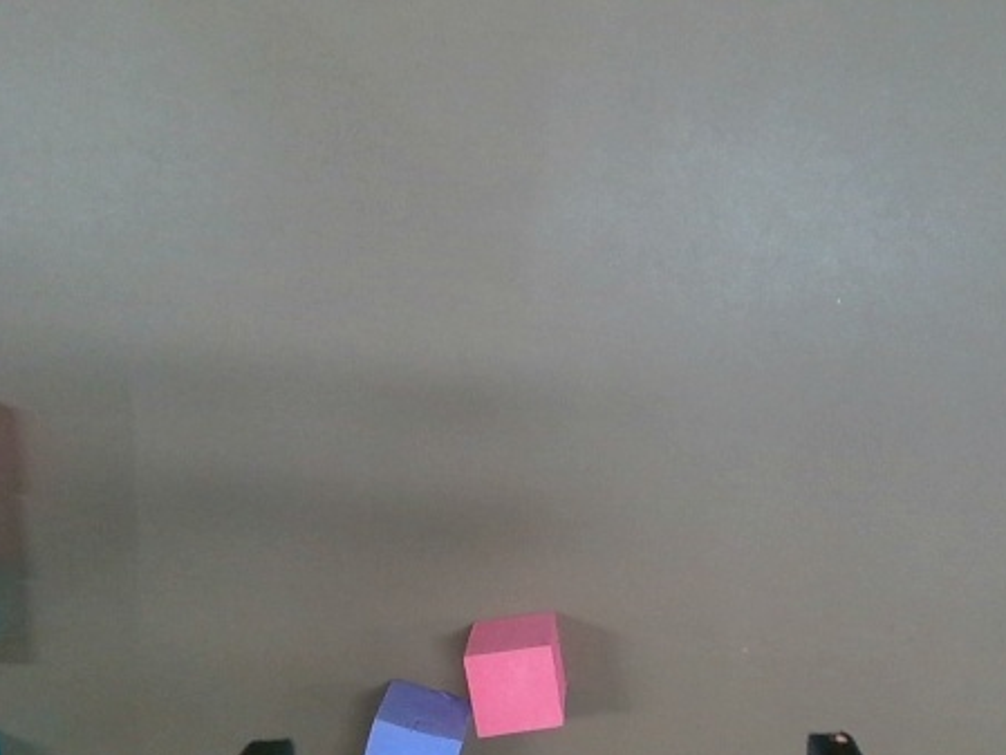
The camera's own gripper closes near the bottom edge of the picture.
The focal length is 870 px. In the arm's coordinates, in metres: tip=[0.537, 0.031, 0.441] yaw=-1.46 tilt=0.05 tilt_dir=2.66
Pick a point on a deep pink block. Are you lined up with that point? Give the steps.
Deep pink block: at (514, 653)
Spot straight below the gripper: (608, 415)
Gap right in the picture ~ -0.064 m
Gap up in the picture ~ -0.149 m
Picture right, in the arm's axes = (cos(yaw), sin(yaw)) = (cos(-1.46), sin(-1.46)) = (0.111, -0.994)
Picture up, in the arm's axes = (-sin(yaw), cos(yaw)) = (0.994, 0.111)
Move = gap right * picture right + gap up * picture up = -0.064 * (0.111, -0.994) + (-0.149) * (0.994, 0.111) = (-0.155, 0.047) m
Target = tip + move = (0.537, 0.031) + (-0.155, 0.047) = (0.382, 0.078) m
Distance to move = sqrt((-0.155)**2 + 0.047**2) = 0.162 m
Lined up (within 0.02 m)? 0.162 >= 0.02, so no
